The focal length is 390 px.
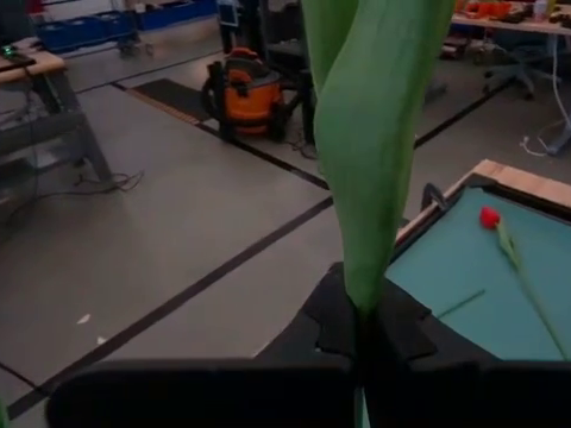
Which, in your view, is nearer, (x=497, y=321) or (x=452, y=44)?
(x=497, y=321)

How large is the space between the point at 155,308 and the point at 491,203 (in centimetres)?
155.3

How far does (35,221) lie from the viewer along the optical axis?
99.30 inches

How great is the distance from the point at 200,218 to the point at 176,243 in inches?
9.15

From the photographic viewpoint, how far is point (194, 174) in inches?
109.91

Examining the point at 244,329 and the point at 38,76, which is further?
the point at 38,76

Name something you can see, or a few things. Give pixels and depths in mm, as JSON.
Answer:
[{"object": "broad green leaf", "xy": [364, 285], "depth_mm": 85}]

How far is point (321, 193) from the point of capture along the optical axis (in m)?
2.418

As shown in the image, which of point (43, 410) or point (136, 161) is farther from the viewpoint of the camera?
point (136, 161)

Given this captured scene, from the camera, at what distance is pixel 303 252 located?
2.002 meters

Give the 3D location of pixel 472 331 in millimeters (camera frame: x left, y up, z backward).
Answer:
(-274, -172, -536)

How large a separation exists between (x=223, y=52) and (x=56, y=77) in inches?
119.21

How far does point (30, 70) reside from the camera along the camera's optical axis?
7.191ft

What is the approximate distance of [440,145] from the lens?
273.8cm

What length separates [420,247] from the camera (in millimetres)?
686

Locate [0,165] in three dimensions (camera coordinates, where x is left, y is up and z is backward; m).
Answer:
(1.832, 0.311, -2.656)

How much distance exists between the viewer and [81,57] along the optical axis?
17.924 ft

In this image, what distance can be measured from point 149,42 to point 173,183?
393.5 cm
